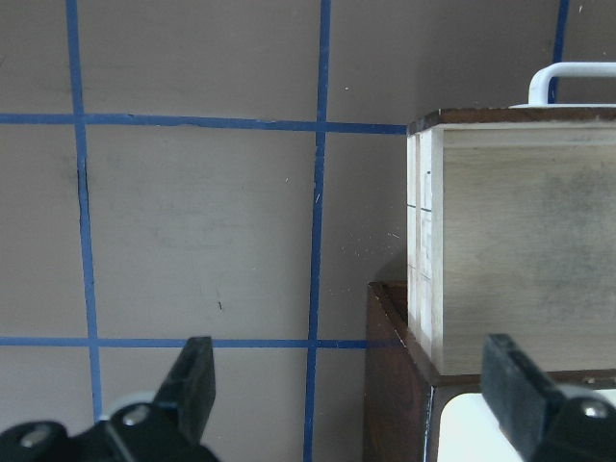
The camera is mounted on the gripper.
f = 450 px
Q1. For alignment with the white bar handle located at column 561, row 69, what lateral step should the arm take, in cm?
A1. 15.9 cm to the right, approximately.

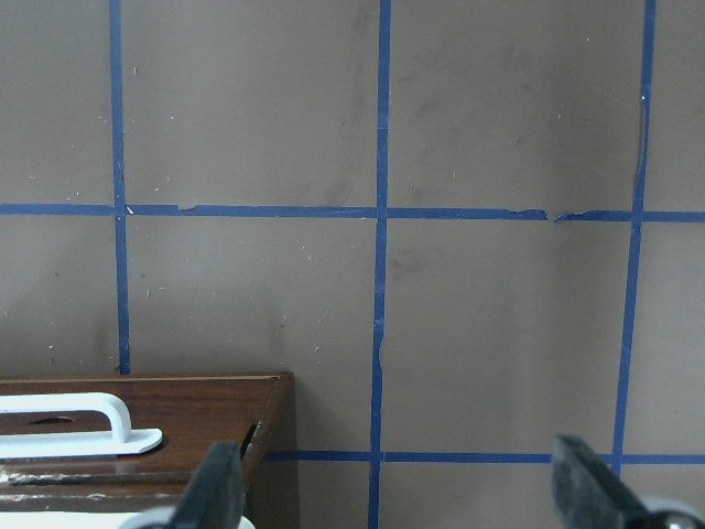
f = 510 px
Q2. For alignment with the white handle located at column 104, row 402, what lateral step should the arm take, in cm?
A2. 18.4 cm to the left, approximately.

